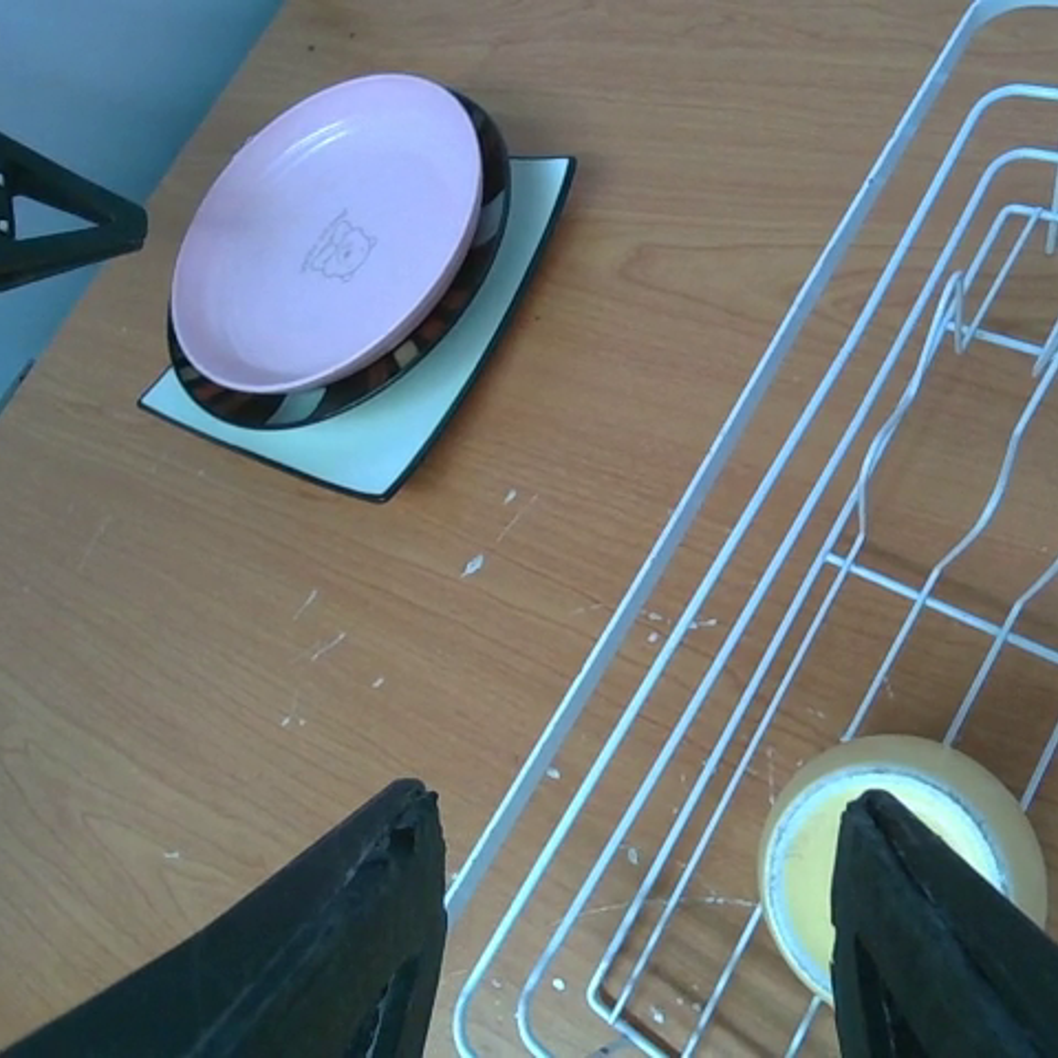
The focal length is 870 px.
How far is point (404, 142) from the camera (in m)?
0.49
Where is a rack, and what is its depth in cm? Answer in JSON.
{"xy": [814, 574], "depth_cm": 35.6}
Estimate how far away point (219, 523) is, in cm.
48.8
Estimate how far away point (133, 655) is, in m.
0.47
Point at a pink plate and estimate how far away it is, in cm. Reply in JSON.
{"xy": [329, 236], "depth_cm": 49.7}
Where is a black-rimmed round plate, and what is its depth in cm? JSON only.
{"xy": [309, 406], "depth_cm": 43.6}
